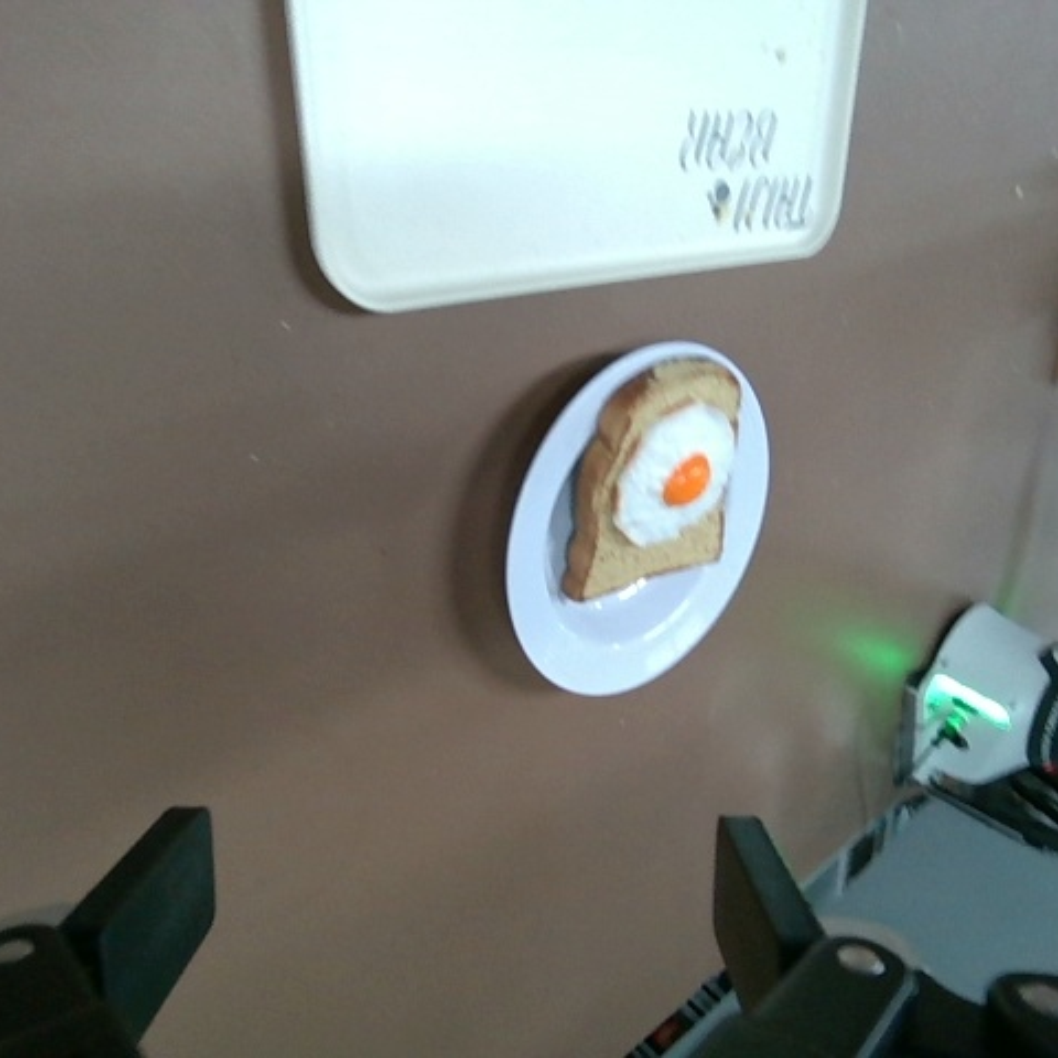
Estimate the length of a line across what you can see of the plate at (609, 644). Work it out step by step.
Real span ≈ 21.6 cm
Opposite edges: (564, 688), (709, 350)
Apparent span = √((709 - 564)² + (688 - 350)²) = 368 px
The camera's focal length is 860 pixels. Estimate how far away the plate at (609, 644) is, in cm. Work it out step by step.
Depth = focal length × real span / apparent span = 860 × 21.6 / 368 = 50.5 cm
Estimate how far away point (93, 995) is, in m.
0.092
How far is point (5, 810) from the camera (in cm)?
36.1
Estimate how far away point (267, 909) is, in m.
0.466
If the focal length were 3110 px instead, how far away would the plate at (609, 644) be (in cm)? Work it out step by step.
Depth = focal length × real span / apparent span = 3110 × 21.6 / 368 = 182.5 cm
